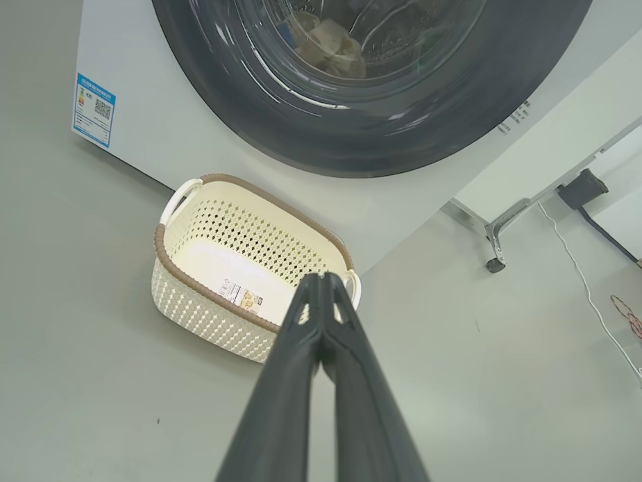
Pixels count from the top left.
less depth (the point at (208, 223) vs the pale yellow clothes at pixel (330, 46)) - The pale yellow clothes at pixel (330, 46)
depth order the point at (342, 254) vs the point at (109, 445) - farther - The point at (342, 254)
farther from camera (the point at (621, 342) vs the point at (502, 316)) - The point at (621, 342)
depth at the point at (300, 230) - 0.572 metres
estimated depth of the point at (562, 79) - 0.371 metres
